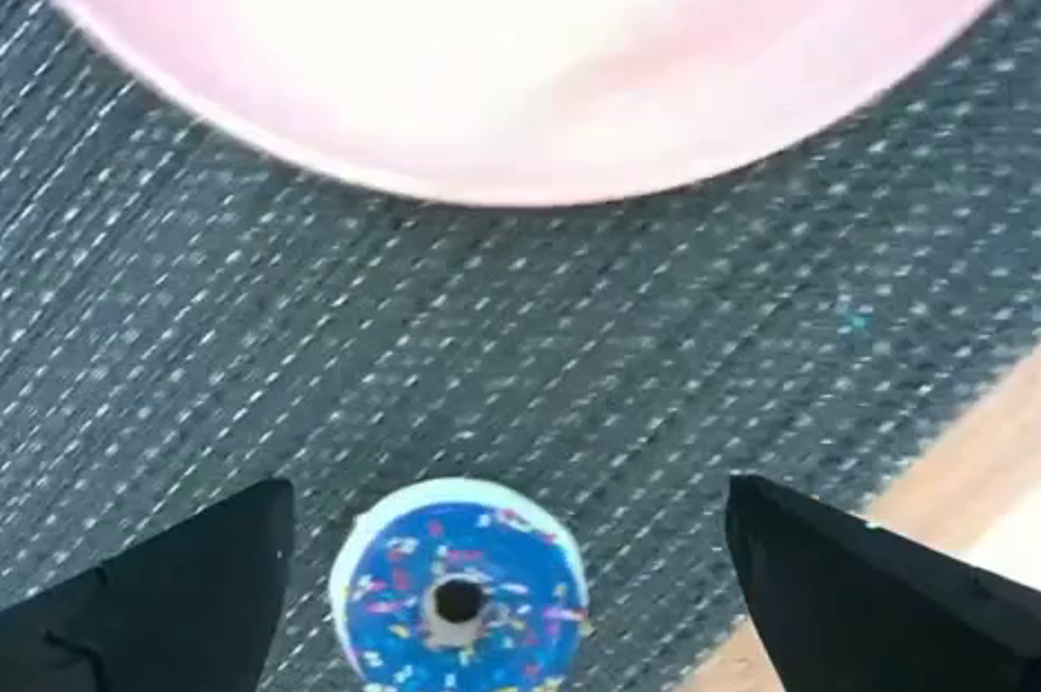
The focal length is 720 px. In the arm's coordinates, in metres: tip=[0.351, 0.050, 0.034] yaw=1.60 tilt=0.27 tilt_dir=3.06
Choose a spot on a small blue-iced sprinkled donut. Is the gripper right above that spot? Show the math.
Small blue-iced sprinkled donut: at (458, 595)
Where the gripper would land: (500, 476)
Error right in the picture ≈ -0.009 m
Error up in the picture ≈ -0.022 m
Picture right, in the arm's axes = (cos(yaw), sin(yaw)) = (cos(1.60), sin(1.60)) = (-0.029, 1.000)
Picture up, in the arm's axes = (-sin(yaw), cos(yaw)) = (-1.000, -0.029)
Move = error right * picture right + error up * picture up = -0.009 * (-0.029, 1.000) + (-0.022) * (-1.000, -0.029) = (0.022, -0.008) m
Target = tip + move = (0.351, 0.050) + (0.022, -0.008) = (0.373, 0.042) m
Length of the move = sqrt(0.022^2 + (-0.008)^2) = 0.023 m
Lined up (within 0.02 m)? 0.023 >= 0.02, so no
